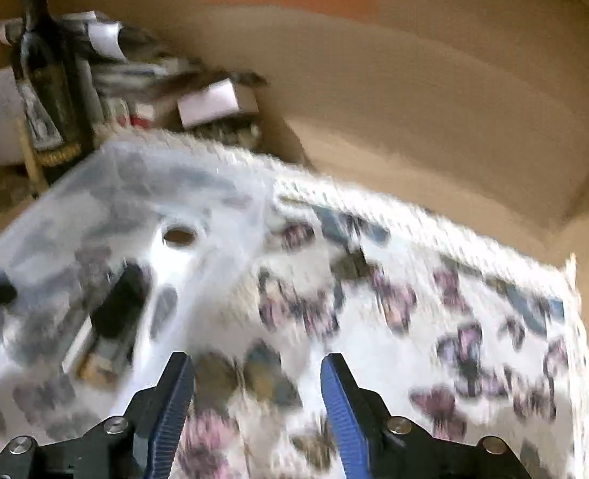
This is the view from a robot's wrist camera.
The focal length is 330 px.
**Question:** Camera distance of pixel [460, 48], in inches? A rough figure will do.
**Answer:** 11 inches

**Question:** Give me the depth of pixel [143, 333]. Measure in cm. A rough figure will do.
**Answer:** 19 centimeters

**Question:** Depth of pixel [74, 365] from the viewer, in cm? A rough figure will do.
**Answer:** 17 centimeters

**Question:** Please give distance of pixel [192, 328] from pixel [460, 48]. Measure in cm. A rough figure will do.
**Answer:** 38 centimeters

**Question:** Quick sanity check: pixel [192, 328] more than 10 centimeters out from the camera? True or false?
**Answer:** true

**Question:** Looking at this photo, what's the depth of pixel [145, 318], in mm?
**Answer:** 202 millimeters

